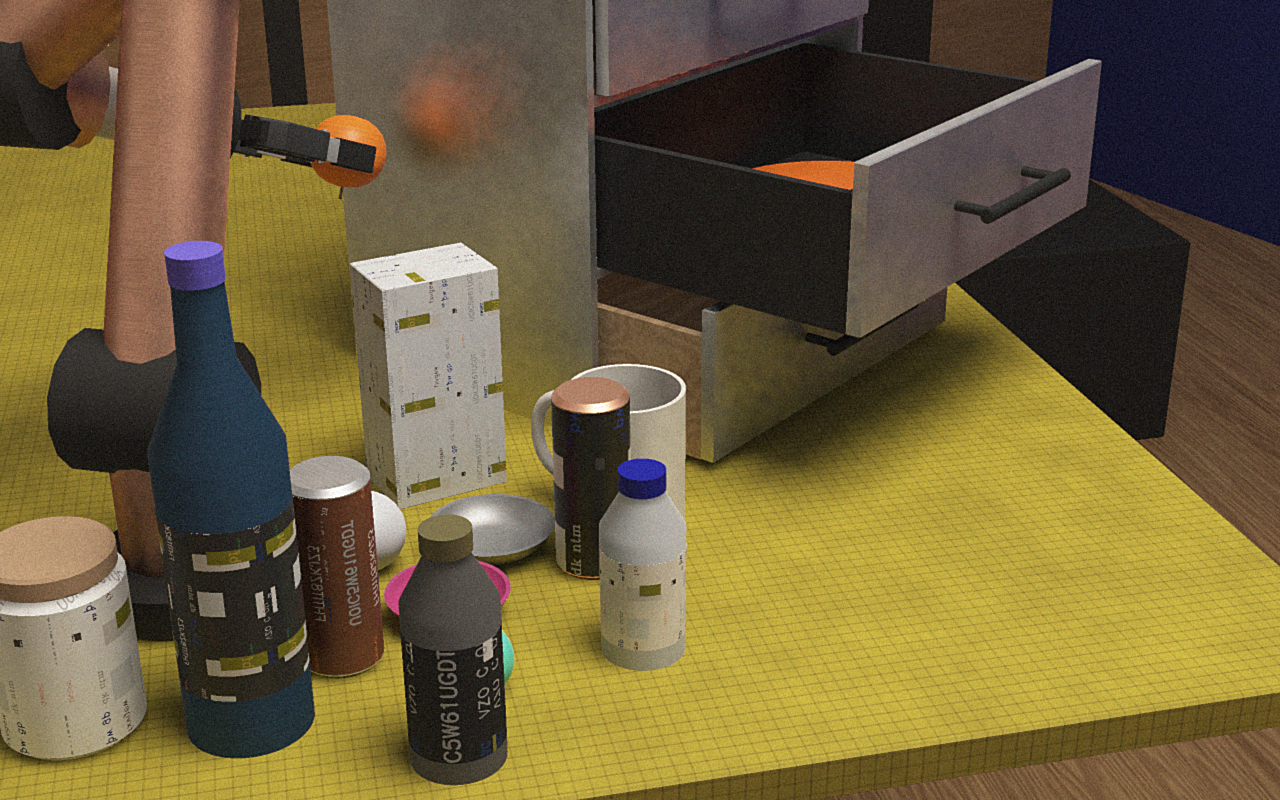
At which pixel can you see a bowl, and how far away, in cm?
[503, 525], 123.2 cm

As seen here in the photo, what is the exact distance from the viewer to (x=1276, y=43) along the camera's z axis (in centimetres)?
408.2

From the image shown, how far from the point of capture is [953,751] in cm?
100.5

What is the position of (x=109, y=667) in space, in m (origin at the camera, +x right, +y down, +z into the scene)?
(-0.306, 0.154, 0.975)

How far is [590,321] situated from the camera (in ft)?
4.349

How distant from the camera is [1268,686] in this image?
1.048 metres

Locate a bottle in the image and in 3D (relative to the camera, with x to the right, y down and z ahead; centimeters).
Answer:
[452,658], at (-10.3, 14.2, 92.8)

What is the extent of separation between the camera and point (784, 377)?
4.474ft

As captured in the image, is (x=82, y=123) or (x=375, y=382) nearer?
(x=82, y=123)

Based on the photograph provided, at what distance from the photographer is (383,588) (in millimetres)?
1161

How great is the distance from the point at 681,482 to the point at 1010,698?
29.7cm

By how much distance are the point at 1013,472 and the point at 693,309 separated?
0.400 metres

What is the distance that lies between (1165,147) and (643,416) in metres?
3.633

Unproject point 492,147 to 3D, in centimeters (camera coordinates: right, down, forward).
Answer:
(-11.6, -19.9, 132.8)

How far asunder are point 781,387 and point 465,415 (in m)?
0.266

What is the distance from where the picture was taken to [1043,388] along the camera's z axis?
145.6 cm

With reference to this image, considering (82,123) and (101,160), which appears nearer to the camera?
(82,123)

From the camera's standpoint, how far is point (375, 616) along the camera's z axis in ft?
3.473
